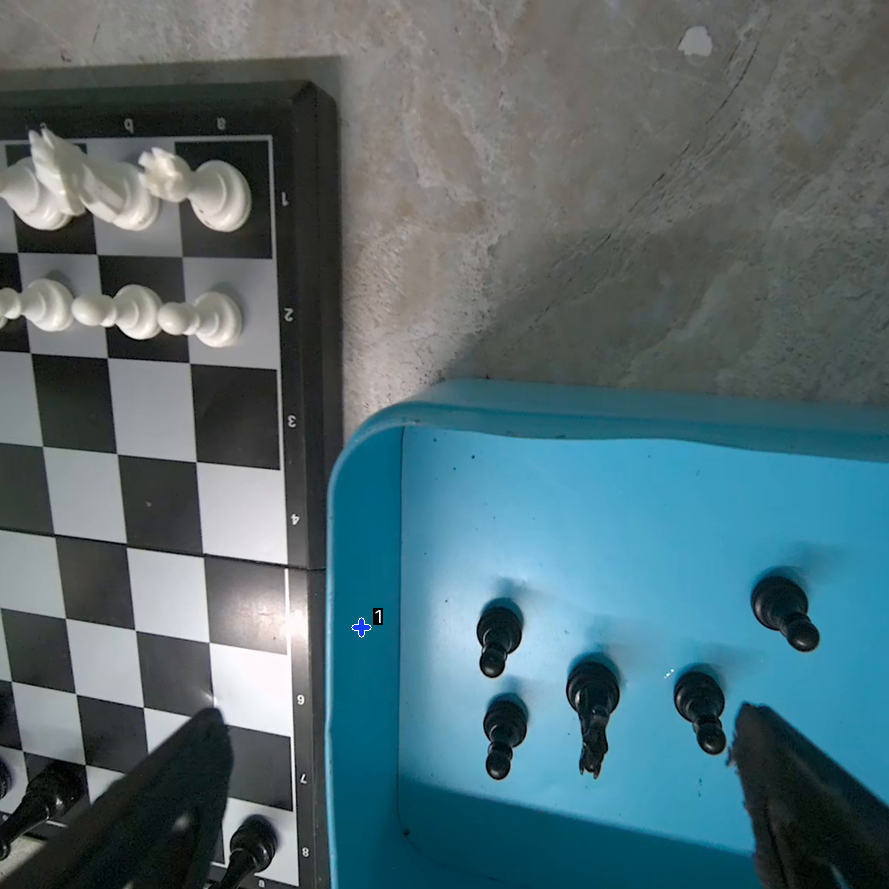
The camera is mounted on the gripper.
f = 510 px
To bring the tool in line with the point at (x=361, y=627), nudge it left.
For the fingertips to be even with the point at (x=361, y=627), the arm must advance 48 millimeters.
